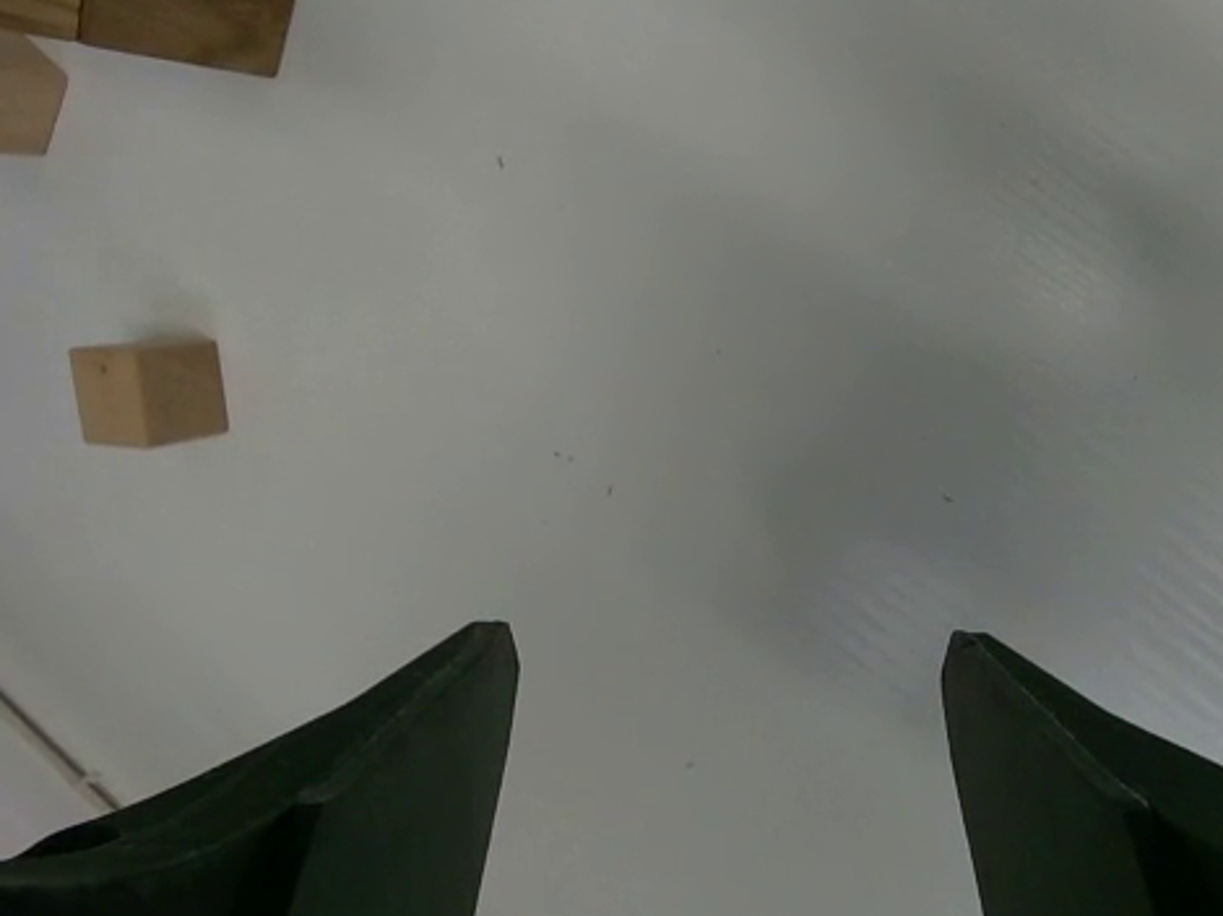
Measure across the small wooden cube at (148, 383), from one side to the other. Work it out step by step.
True span: about 3.0 cm
Opposite edges: (145, 344), (154, 445)
Apparent span = sqrt((154 - 145)^2 + (445 - 344)^2) = 101 px
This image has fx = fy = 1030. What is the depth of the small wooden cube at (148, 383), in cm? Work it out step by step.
Depth = focal length * true span / apparent span = 1030 * 3.0 / 101 = 30.6 cm
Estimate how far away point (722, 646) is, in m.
0.278
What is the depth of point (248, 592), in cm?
34.5
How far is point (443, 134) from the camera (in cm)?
27.3
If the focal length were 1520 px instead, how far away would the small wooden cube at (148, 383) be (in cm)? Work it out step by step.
Depth = focal length * true span / apparent span = 1520 * 3.0 / 101 = 45.1 cm
